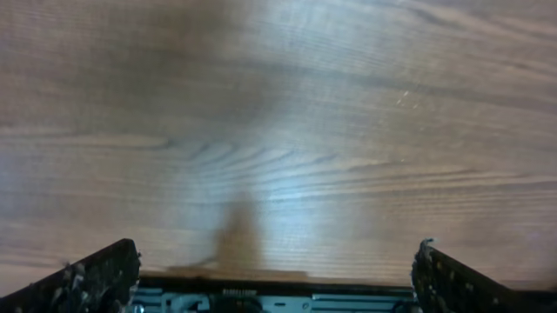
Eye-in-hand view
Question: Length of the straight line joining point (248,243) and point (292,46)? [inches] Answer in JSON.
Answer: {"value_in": 9.7}

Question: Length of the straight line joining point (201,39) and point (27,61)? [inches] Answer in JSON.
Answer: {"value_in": 6.3}

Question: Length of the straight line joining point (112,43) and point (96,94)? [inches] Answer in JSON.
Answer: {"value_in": 2.1}

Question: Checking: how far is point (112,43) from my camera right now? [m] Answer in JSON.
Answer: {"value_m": 0.255}

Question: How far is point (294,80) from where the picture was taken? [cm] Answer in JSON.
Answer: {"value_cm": 28.1}

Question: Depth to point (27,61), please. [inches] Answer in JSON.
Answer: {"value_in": 10.1}

